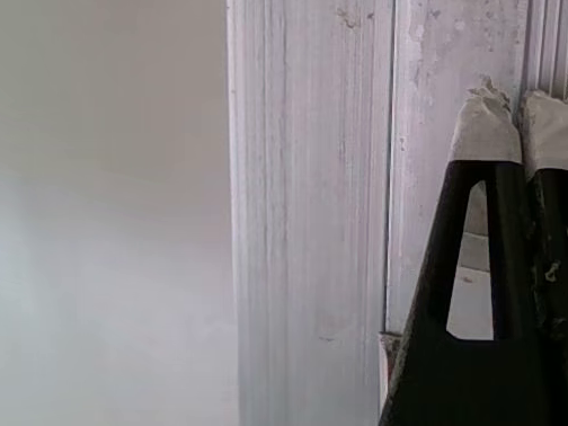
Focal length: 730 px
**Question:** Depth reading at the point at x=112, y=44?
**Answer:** In camera coordinates, the point at x=112, y=44 has a depth of 42.6 centimetres.

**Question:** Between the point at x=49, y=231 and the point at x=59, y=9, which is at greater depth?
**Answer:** Given the point at x=49, y=231 and the point at x=59, y=9, the farther one from the lens is the point at x=49, y=231.

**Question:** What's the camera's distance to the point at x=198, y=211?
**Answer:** From the lens, the point at x=198, y=211 is about 44.1 centimetres away.

